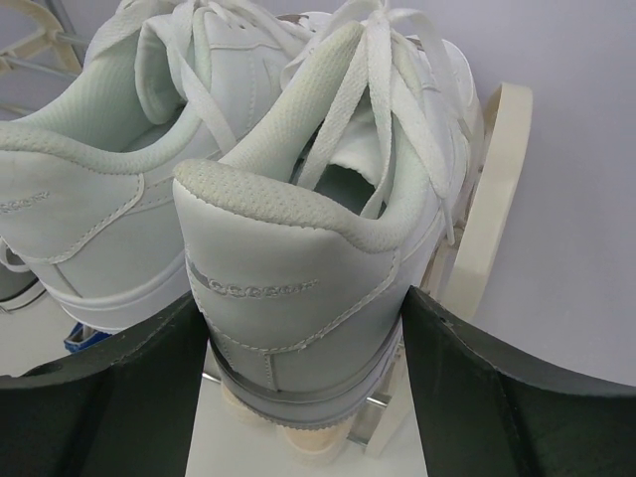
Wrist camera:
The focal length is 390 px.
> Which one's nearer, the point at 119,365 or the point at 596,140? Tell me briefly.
The point at 119,365, by the look of it.
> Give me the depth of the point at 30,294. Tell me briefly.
14.2 in, roughly.
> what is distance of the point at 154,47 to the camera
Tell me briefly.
About 6.6 in from the camera.
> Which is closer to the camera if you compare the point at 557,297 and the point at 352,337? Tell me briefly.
It looks like the point at 352,337 is nearer.
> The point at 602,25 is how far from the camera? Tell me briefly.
I'd say 9.5 in.
